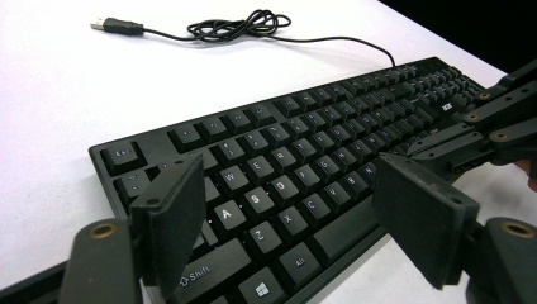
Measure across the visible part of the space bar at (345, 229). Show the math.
Real size: about 1.6 cm
Edge pixels: (337, 218), (354, 243)
Size in pixels = sqrt((354 - 337)^2 + (243 - 218)^2) = 30 px
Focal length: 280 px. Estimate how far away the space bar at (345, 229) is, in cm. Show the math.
Distance from the camera = focal length * real size / size in pixels = 280 * 1.6 / 30 = 14.9 cm
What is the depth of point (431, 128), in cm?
25.2
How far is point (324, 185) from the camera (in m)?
0.179
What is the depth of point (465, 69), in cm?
43.2
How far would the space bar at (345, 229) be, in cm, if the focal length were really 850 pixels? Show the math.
Distance from the camera = focal length * real size / size in pixels = 850 * 1.6 / 30 = 45.3 cm
